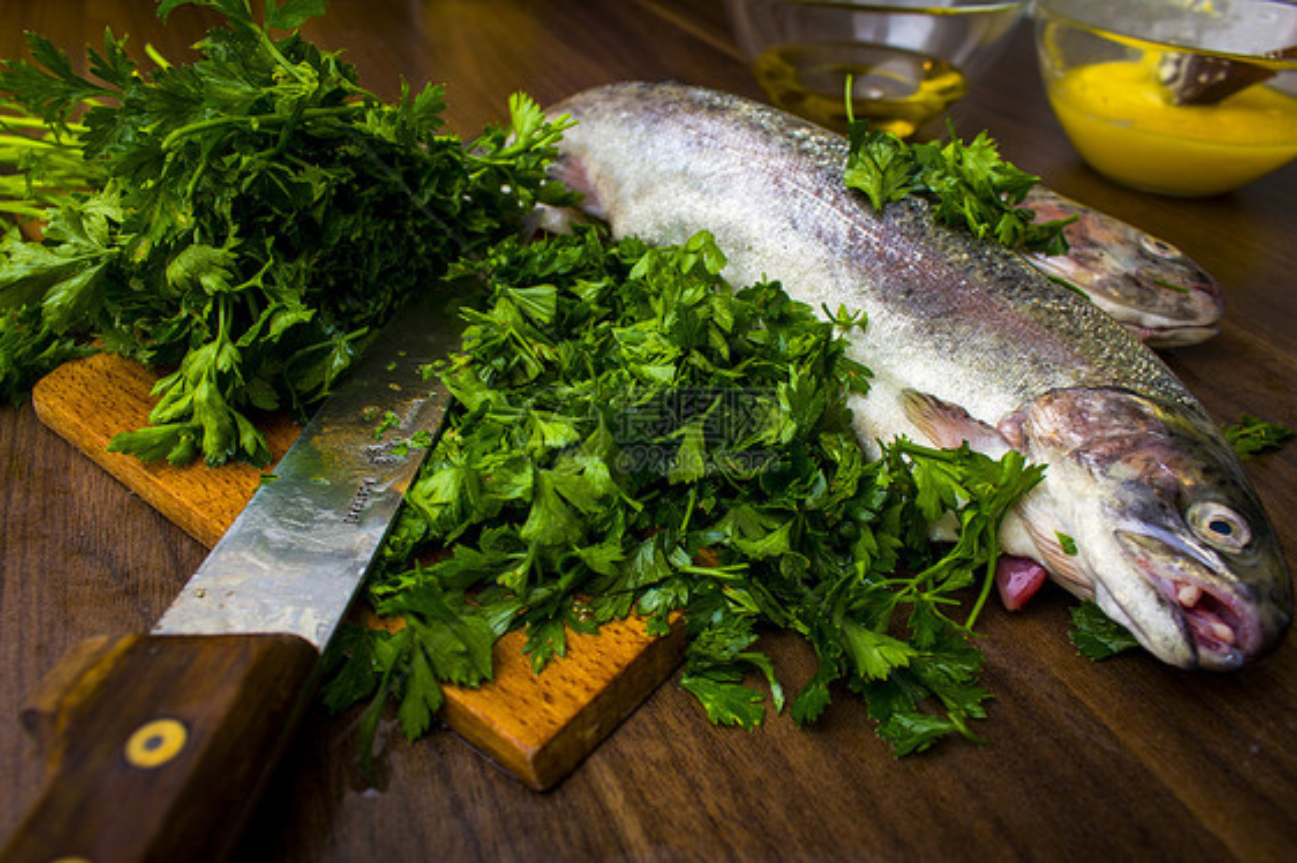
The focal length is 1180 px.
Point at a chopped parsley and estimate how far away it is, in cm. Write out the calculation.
Location: (681, 499)
Endpoints: (439, 444), (993, 568)
Size in the image = √((993 − 439)² + (568 − 444)²) = 568 px
Actual size ≈ 14.3 cm
Depth = focal length × actual size ÷ size in the image = 1180 × 14.3 ÷ 568 = 29.7 cm
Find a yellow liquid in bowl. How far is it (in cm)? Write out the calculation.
Location: (1171, 130)
Endpoints: (1055, 109), (1295, 153)
Size in the image = √((1295 − 1055)² + (153 − 109)²) = 244 px
Actual size ≈ 10.5 cm
Depth = focal length × actual size ÷ size in the image = 1180 × 10.5 ÷ 244 = 50.8 cm
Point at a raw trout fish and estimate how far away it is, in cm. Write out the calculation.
Location: (961, 361)
Endpoints: (587, 91), (1286, 610)
Size in the image = √((1286 − 587)² + (610 − 91)²) = 871 px
Actual size ≈ 25.1 cm
Depth = focal length × actual size ÷ size in the image = 1180 × 25.1 ÷ 871 = 34.0 cm
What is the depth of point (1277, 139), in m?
0.490
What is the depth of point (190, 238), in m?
0.321
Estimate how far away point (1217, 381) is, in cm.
41.1
